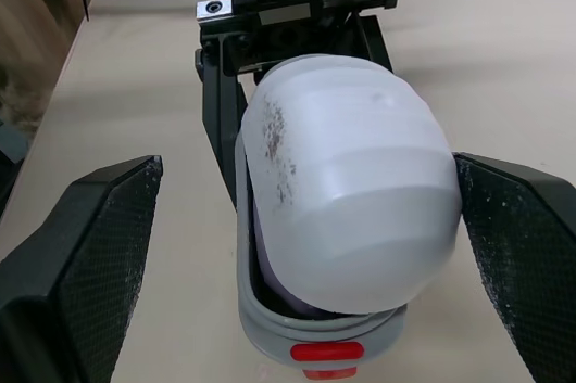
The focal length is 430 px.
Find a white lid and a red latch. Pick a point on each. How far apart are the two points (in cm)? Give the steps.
White lid: at (351, 192), depth ≈ 8.5 cm
Red latch: at (326, 352), depth ≈ 10.1 cm
Gap across the image ≈ 4.1 cm
Depth gap = 10.1 - 8.5 = 1.6 cm
Distance = √(gap across the image² + depth gap²) = √(4.1² + 1.6²) = 4.4 cm
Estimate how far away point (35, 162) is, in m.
0.251
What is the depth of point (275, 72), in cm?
11.5
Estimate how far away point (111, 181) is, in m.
0.076
